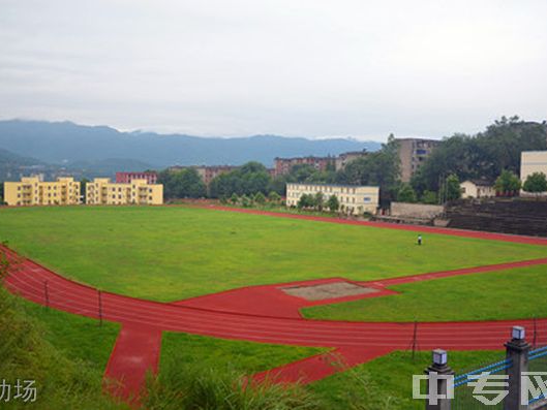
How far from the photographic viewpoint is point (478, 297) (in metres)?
22.1

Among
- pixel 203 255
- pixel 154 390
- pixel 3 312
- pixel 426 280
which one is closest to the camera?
pixel 154 390

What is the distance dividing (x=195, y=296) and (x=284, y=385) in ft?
37.7

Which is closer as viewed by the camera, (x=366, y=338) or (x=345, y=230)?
(x=366, y=338)

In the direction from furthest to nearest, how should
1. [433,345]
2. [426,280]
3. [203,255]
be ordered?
1. [203,255]
2. [426,280]
3. [433,345]

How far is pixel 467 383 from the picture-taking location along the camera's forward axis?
28.1 feet

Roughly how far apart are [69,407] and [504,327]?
15987mm

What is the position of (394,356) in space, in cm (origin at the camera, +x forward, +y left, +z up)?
(1451, -379, -476)

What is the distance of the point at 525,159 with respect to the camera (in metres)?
68.8

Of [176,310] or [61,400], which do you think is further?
[176,310]

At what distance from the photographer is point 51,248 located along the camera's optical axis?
34194 millimetres

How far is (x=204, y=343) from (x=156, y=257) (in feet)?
58.2

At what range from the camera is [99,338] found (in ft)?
50.7

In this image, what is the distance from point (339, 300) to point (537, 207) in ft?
147

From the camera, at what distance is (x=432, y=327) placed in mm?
17426

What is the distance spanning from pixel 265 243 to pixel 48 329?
26.7 metres

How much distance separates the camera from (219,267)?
28.9 meters

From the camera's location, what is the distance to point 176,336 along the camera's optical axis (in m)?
15.9

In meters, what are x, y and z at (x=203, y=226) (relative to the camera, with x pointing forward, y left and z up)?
(53.07, 8.16, -2.53)

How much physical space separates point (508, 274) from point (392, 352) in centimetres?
1701

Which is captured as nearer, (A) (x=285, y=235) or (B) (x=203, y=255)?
(B) (x=203, y=255)

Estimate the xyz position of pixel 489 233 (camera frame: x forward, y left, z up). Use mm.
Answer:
(50592, -23446, -3151)

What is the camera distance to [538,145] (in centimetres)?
7848
